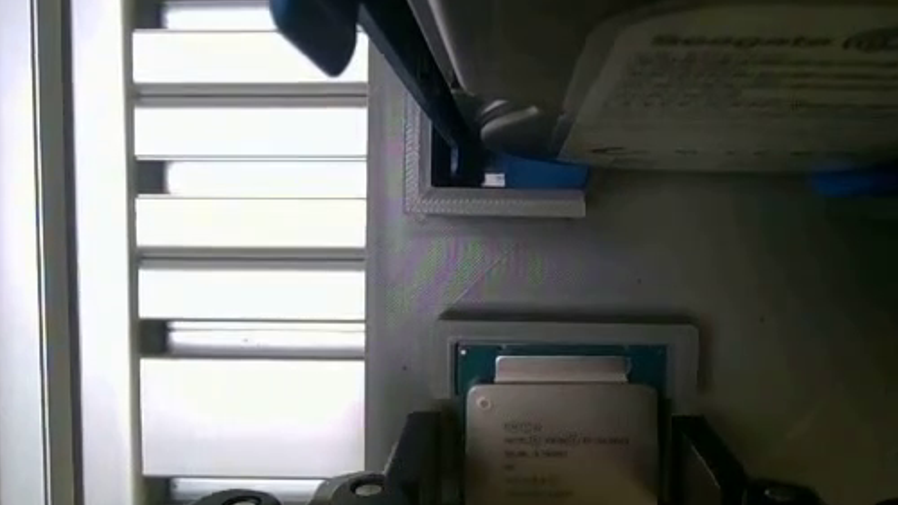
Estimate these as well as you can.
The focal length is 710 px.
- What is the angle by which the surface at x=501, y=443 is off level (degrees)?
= 4
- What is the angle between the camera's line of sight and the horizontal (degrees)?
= 80
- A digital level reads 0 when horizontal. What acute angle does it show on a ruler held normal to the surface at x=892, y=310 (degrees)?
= 90
